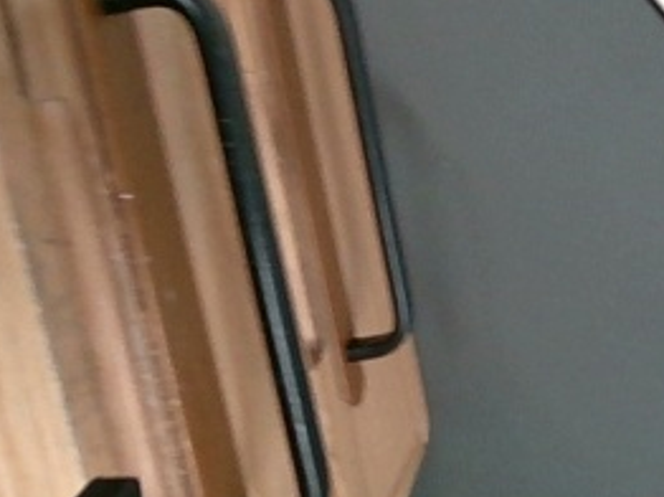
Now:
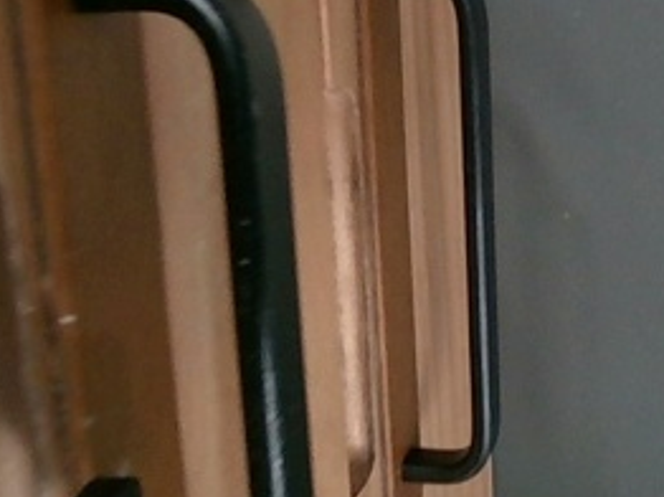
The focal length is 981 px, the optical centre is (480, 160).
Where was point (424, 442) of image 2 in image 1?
[358, 333]
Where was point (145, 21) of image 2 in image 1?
[139, 18]
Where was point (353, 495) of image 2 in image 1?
[314, 365]
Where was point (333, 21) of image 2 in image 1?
[244, 21]
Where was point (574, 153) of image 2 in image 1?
[442, 113]
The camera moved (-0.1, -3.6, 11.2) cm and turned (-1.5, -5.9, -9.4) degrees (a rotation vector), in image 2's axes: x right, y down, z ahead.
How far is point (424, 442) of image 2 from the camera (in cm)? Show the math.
In image 1: (358, 333)
Lens distortion: small
Corrected for the turn = (358, 333) rotated by (1.5, 5.9, 9.4) degrees = (435, 292)
Shift in y = 292 - 442 = -150 px
Pixels from centre = 292 - 160 = 132 px
Depth = (focal length * move down - pixels from centre * move ahead) / shift = (981 * (-3.6) - 132 * 11.2) / (-150) = (-3531.6 - 1478.4) / (-150) = -5010 / (-150) = 33.4 cm
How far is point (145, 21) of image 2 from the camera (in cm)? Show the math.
In image 1: (139, 18)
Lens distortion: small
Corrected for the turn = (139, 18) rotated by (1.5, 5.9, 9.4) degrees = (276, -48)
Shift in x = 276 - 145 = 131 px
Pixels from centre = 276 - 480 = -204 px
Depth = (focal length * move right - pixels from centre * move ahead) / shift = (981 * (-0.1) - (-204) * 11.2) / 131 = (-98.1 - (-2284.8)) / 131 = 2186.7 / 131 = 16.7 cm
